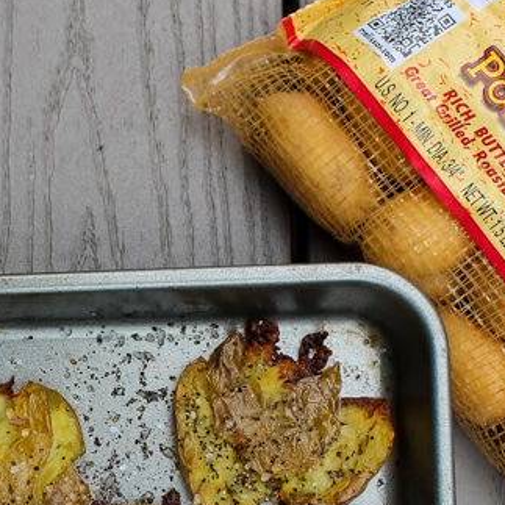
the qr code at pixel (x=410, y=25) to pixel (x=100, y=197) dist	104 millimeters
pixel (x=72, y=233) to pixel (x=432, y=233) dist	108 millimeters
depth of the qr code	394 millimeters
